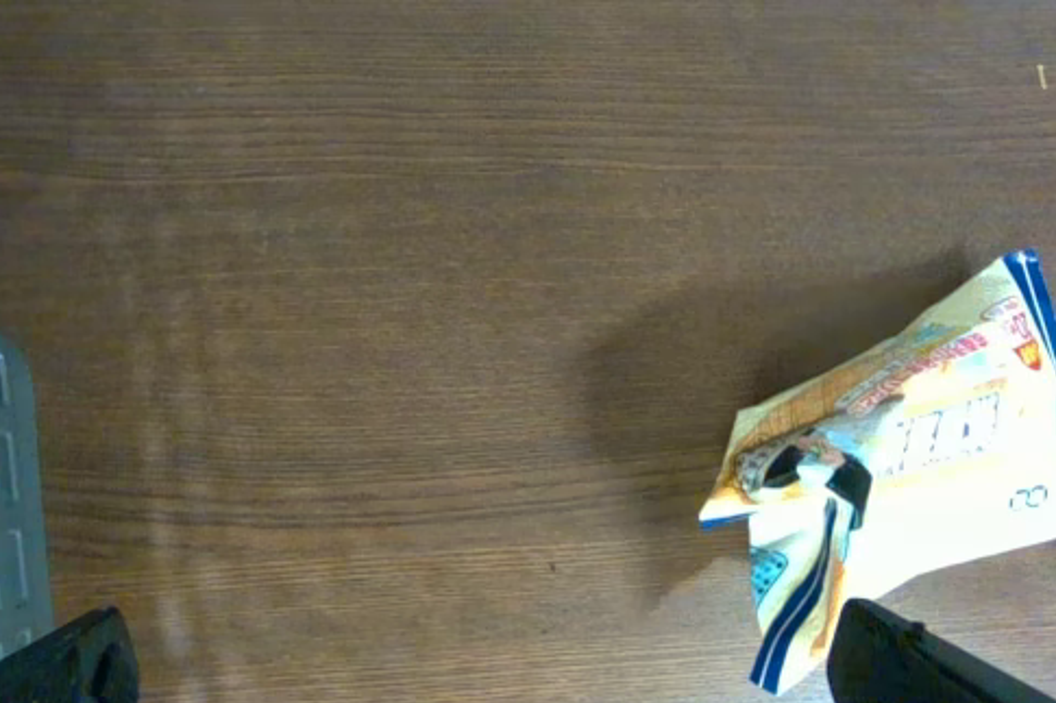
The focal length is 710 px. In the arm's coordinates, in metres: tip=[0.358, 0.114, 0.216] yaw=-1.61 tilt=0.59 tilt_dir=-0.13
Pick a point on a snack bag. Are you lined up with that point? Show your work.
Snack bag: pixel (917, 464)
Spot straight below the gripper: (453, 535)
Error right in the picture ≈ 0.195 m
Error up in the picture ≈ 0.034 m
Picture right, in the arm's axes = (cos(yaw), sin(yaw)) = (cos(-1.61), sin(-1.61)) = (-0.039, -0.999)
Picture up, in the arm's axes = (-sin(yaw), cos(yaw)) = (0.999, -0.039)
Move = error right · picture right + error up · picture up = 0.195 · (-0.039, -0.999) + 0.034 · (0.999, -0.039) = (0.026, -0.196) m
Goal = tip + move = (0.358, 0.114) + (0.026, -0.196) = (0.384, -0.082) m
Distance to move = √(0.026² + (-0.196)²) = 0.198 m
Lined up (within 0.02 m)? 0.198 ≥ 0.02, so no
